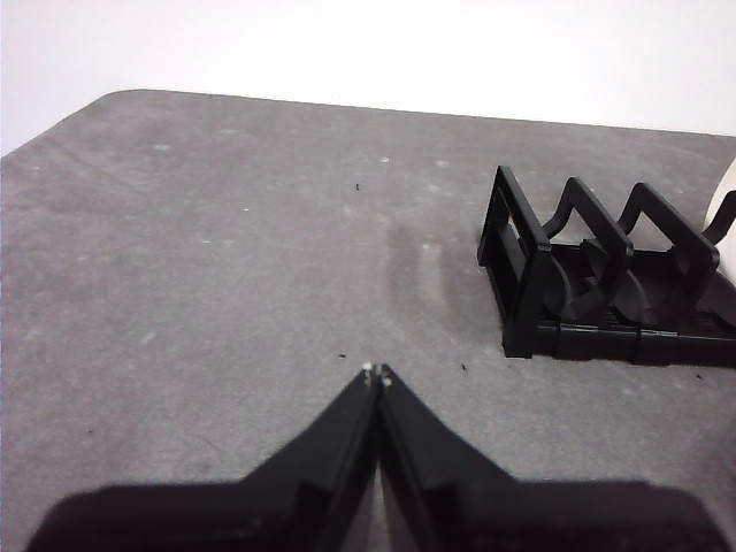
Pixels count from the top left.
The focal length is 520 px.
Prompt: the depth at point x=336, y=253?
Response: 41.0 cm

Prompt: What's the z-distance of point x=132, y=29 from the camera?
Response: 69.2 cm

Prompt: How much farther from the viewer is point x=93, y=56 than point x=711, y=496?
Response: 45.7 cm

Prompt: depth from camera for point x=110, y=69
Response: 71.6 cm

Prompt: Which one is farther, camera-wise: point x=373, y=304 or point x=43, y=169?
Response: point x=43, y=169

Prompt: If I drew a straight line from point x=373, y=304 to point x=132, y=29, how long would it be?
Response: 57.7 cm

